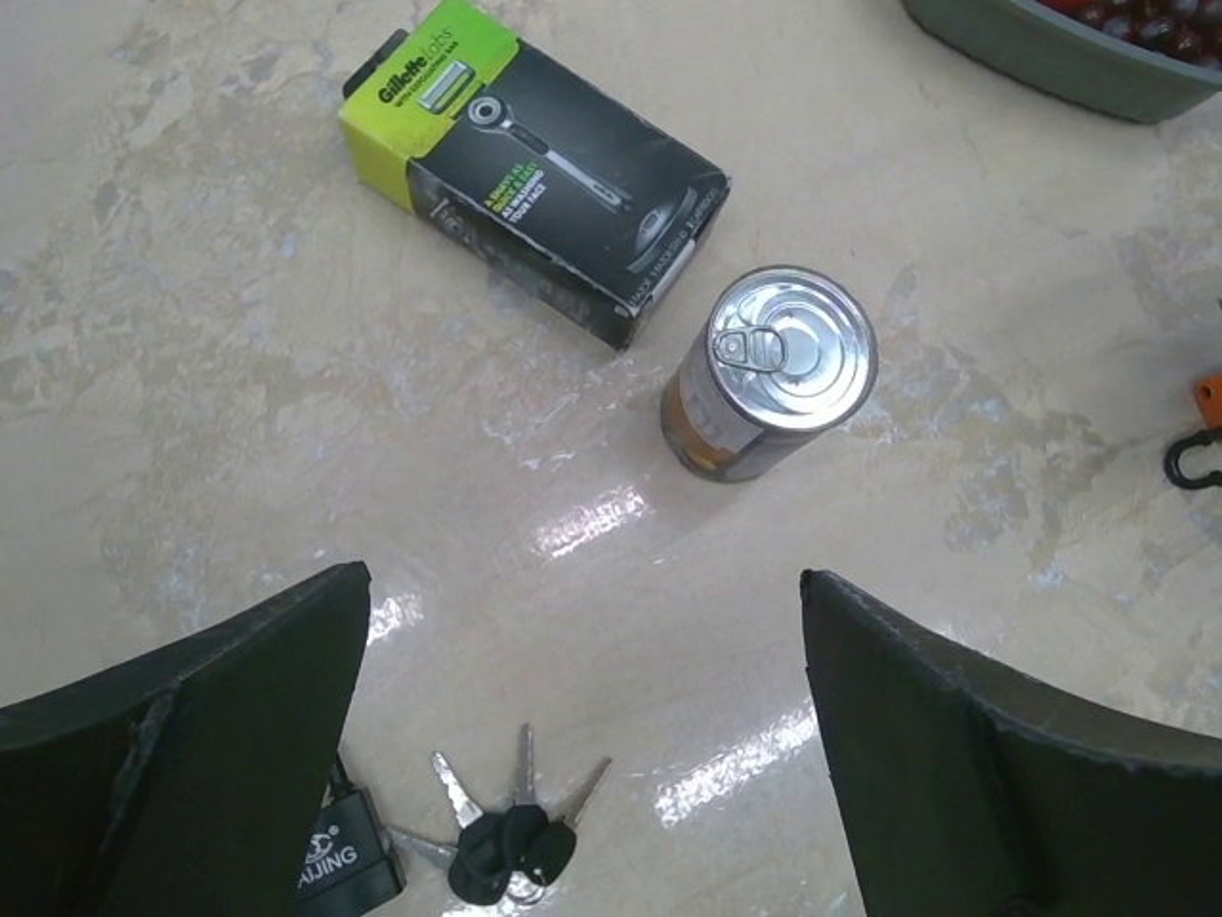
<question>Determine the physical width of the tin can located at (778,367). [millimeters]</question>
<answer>65</answer>
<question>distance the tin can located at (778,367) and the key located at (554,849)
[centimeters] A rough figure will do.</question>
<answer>24</answer>
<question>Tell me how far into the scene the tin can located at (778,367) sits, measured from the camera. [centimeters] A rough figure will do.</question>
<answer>31</answer>
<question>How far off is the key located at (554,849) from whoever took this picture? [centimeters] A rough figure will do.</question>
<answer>34</answer>
